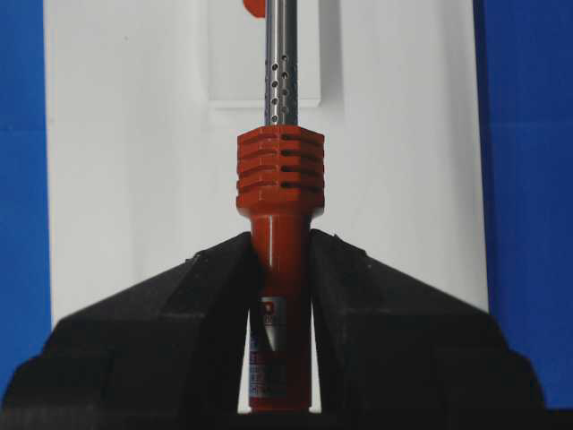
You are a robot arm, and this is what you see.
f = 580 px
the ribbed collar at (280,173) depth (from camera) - 14.6 cm
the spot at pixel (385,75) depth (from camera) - 31.0 cm
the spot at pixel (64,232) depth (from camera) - 30.6 cm
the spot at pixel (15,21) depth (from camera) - 31.4 cm
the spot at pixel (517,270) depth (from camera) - 31.1 cm
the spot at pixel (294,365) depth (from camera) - 14.2 cm
